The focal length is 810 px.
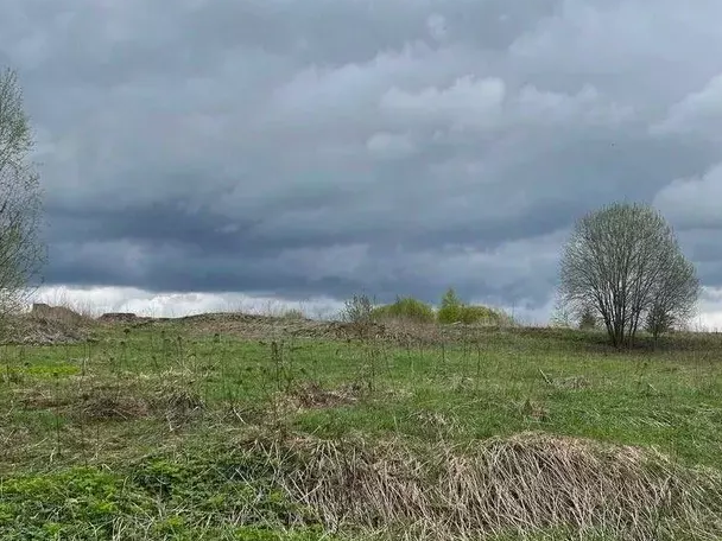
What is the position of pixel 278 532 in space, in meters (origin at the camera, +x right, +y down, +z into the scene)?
(-0.76, 2.43, 7.61)

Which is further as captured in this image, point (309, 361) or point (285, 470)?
point (309, 361)

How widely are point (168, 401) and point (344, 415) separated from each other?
2.67 metres

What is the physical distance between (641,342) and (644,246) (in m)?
5.30

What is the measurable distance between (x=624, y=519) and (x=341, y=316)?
958 inches

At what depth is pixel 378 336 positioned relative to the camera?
87.4 feet

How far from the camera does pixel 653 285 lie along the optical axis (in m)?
40.9

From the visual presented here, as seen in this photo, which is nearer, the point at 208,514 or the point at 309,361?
the point at 208,514

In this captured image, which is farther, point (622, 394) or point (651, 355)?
point (651, 355)

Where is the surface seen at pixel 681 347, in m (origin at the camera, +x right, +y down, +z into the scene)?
(16.79, 4.04, 41.88)

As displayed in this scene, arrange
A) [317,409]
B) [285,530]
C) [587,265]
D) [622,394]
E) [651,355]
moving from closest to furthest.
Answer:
1. [285,530]
2. [317,409]
3. [622,394]
4. [651,355]
5. [587,265]

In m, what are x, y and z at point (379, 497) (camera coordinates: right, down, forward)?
(0.20, 2.40, 8.57)

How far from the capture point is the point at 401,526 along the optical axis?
8.17 meters

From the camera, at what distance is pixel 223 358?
17190 millimetres

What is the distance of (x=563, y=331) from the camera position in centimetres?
4508

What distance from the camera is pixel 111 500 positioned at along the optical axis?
26.1ft

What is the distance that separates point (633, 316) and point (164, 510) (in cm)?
3683

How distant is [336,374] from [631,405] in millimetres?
5361

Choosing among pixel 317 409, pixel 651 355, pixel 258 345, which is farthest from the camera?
pixel 651 355

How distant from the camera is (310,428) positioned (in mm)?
10006

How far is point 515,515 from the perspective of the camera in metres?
8.51

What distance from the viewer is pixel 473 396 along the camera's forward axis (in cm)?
1250

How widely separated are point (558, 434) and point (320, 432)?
300cm
